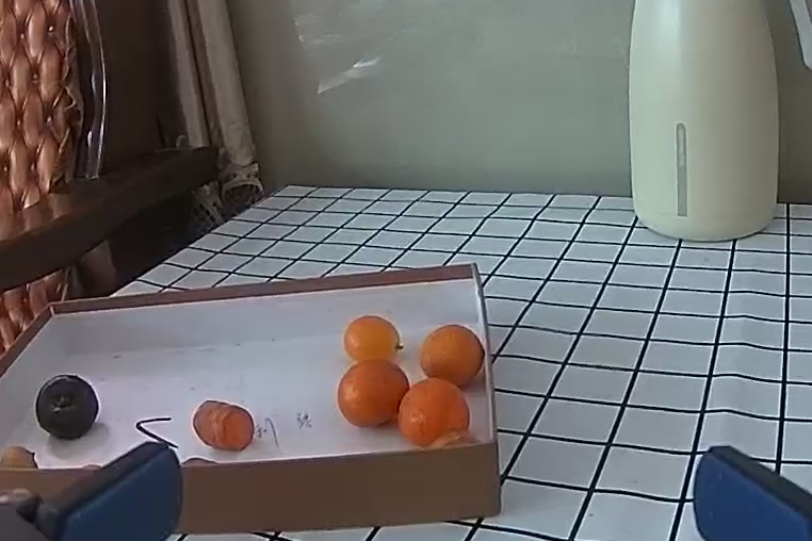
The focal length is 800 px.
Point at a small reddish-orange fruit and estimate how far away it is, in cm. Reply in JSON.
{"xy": [223, 425], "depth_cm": 44.4}
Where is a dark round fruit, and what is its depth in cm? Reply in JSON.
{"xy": [66, 405], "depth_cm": 47.0}
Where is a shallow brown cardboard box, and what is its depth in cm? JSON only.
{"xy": [343, 496], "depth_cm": 37.8}
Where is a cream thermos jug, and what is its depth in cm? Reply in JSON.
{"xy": [704, 79], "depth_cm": 61.2}
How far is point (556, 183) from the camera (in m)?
0.848
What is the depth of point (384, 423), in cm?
45.3
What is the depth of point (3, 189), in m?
0.858
